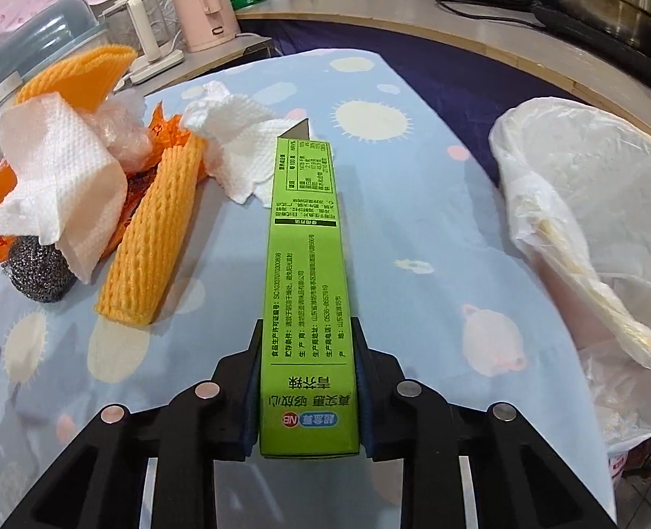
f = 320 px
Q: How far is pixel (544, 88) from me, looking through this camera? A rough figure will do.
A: 25 centimeters.
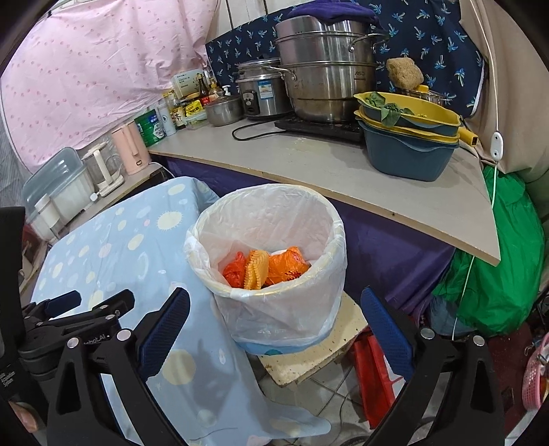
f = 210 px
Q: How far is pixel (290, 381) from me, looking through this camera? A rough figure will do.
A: 37 centimeters.
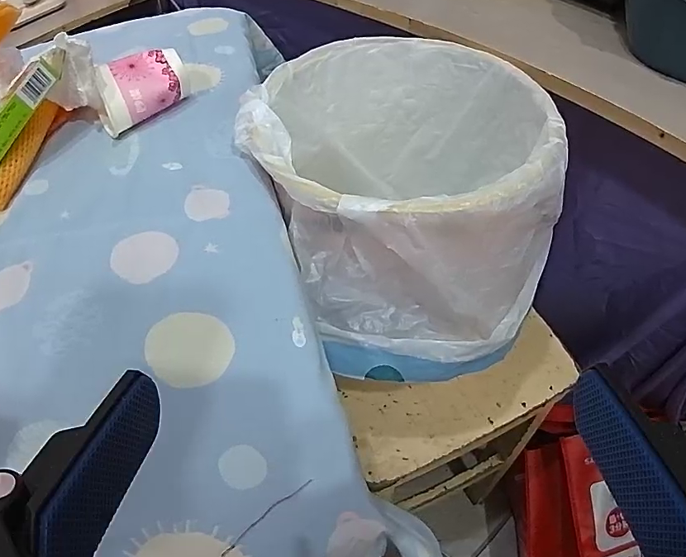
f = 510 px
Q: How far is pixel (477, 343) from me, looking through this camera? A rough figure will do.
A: 36 centimeters.
